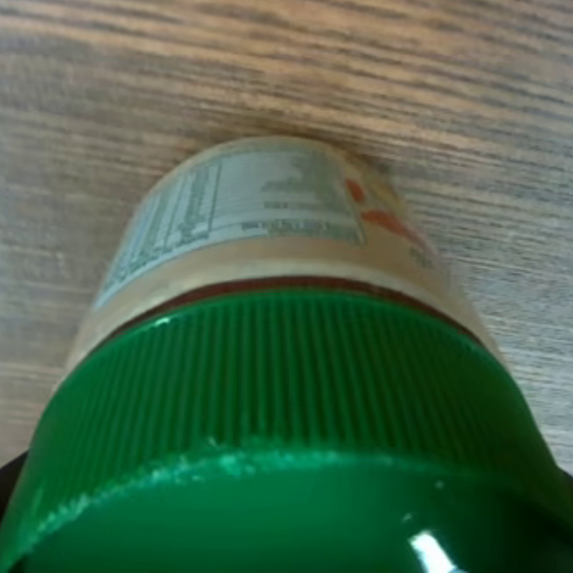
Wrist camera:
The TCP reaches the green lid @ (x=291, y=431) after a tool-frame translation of 1 mm to the right, 38 mm up and 34 mm back.
